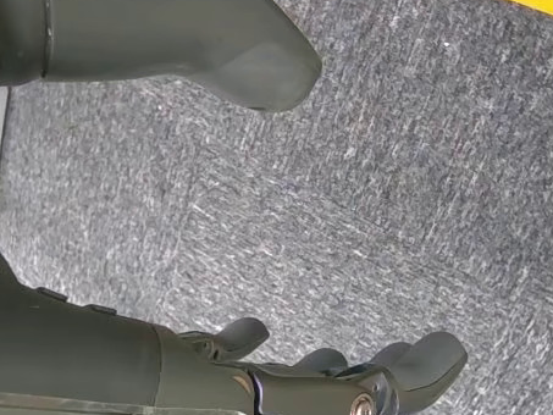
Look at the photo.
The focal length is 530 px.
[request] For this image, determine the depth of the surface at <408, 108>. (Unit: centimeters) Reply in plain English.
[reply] From where the picture was taken, the surface at <408, 108> is about 62 centimeters away.
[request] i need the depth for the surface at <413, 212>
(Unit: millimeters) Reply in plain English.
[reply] The range from the camera to the surface at <413, 212> is 640 millimeters.
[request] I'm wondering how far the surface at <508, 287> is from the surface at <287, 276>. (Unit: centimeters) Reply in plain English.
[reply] The actual distance between the surface at <287, 276> and the surface at <508, 287> is close to 31 centimeters.
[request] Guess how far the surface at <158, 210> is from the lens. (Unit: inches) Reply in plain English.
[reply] Relative to the camera, the surface at <158, 210> sits at a depth of 35 inches.
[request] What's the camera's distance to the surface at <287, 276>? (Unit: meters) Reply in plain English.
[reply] The depth of the surface at <287, 276> is 0.76 meters.
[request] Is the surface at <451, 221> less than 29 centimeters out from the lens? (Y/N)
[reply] N
